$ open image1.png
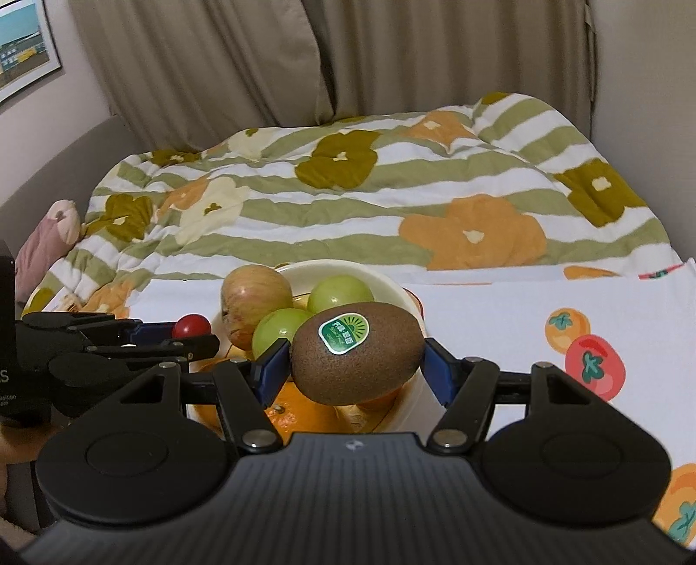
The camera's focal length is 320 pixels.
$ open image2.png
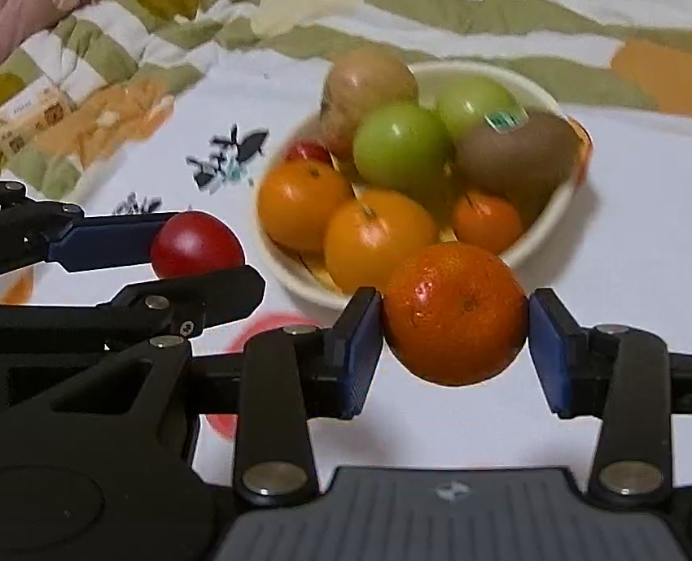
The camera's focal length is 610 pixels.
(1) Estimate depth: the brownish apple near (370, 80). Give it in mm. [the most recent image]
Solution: 354 millimetres
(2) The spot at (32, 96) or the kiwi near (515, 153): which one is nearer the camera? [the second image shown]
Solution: the kiwi near (515, 153)
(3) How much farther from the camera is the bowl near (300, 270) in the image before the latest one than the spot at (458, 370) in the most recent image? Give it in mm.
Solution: 177 millimetres
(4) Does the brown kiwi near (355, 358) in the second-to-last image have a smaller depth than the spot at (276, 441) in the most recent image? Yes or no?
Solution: no
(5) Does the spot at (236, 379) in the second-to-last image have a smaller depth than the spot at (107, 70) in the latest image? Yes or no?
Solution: yes
